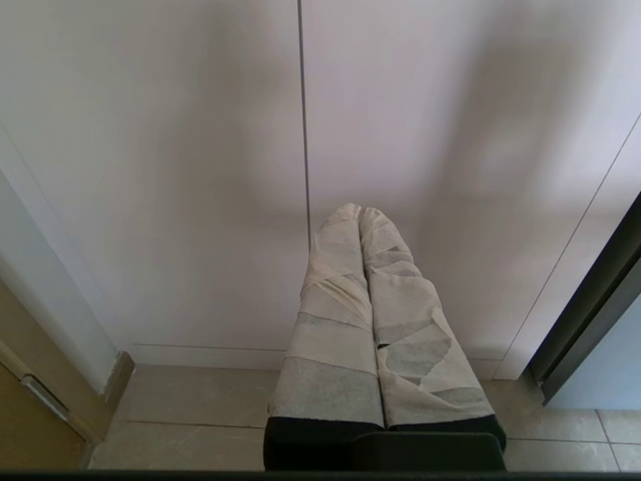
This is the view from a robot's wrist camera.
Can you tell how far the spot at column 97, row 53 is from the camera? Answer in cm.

54.5cm

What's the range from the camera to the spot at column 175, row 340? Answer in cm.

102.6cm

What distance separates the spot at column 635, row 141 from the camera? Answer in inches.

24.4in

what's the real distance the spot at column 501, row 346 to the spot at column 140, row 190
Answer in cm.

83.2cm

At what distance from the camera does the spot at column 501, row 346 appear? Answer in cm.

101.2cm

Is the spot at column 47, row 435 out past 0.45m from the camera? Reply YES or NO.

YES

